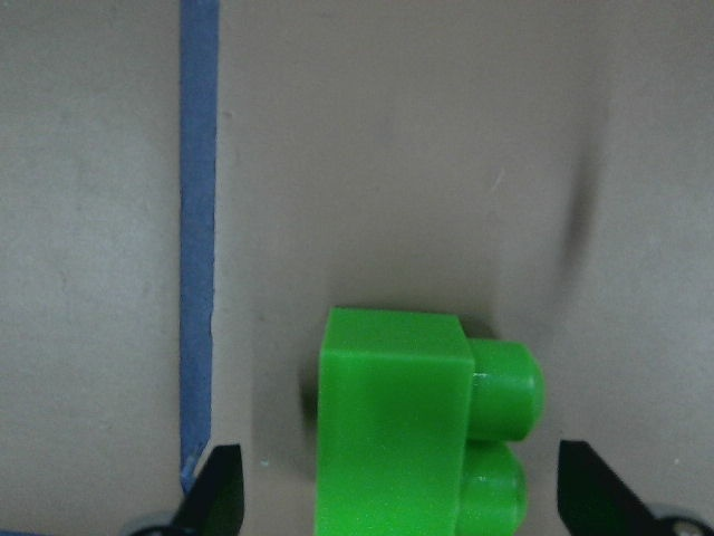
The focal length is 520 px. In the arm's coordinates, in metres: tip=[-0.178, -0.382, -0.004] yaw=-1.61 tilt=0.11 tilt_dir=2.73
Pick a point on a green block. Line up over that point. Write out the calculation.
Green block: pixel (405, 382)
Going straight down, the gripper lands at: (397, 454)
Gap right in the image ≈ 0.002 m
Gap up in the image ≈ 0.036 m
Image right, in the arm's axes = (cos(yaw), sin(yaw)) = (cos(-1.61), sin(-1.61)) = (-0.039, -0.999)
Image up, in the arm's axes = (-sin(yaw), cos(yaw)) = (0.999, -0.039)
Move = gap right · image right + gap up · image up = 0.002 · (-0.039, -0.999) + 0.036 · (0.999, -0.039) = (0.036, -0.003) m
Target = tip + move = (-0.178, -0.382) + (0.036, -0.003) = (-0.142, -0.385) m
Distance to move = √(0.036² + (-0.003)²) = 0.036 m
Lined up before the move (within 0.02 m)? 0.036 ≥ 0.02, so no
